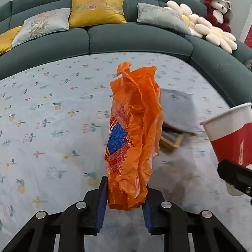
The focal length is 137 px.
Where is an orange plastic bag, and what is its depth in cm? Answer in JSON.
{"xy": [133, 137], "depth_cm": 9.6}
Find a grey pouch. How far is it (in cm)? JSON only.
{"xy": [178, 110], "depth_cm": 19.1}
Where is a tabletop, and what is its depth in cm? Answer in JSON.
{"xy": [11, 144], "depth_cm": 15.8}
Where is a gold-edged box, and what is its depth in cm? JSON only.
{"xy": [171, 138], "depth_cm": 17.3}
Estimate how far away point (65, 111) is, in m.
0.196
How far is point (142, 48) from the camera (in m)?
0.641
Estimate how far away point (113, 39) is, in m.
0.581
